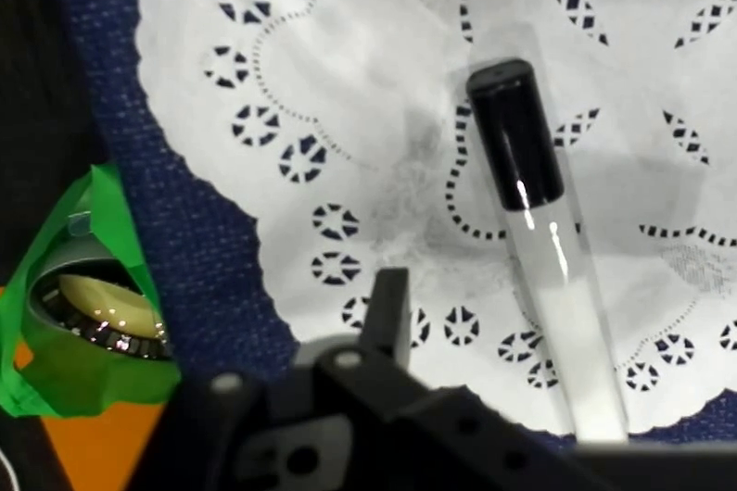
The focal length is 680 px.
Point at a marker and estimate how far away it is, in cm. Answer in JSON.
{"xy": [501, 87], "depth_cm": 15.9}
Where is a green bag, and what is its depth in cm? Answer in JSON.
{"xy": [81, 376], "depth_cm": 81.2}
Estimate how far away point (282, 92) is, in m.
0.167
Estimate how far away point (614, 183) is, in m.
0.191
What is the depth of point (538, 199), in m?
0.175
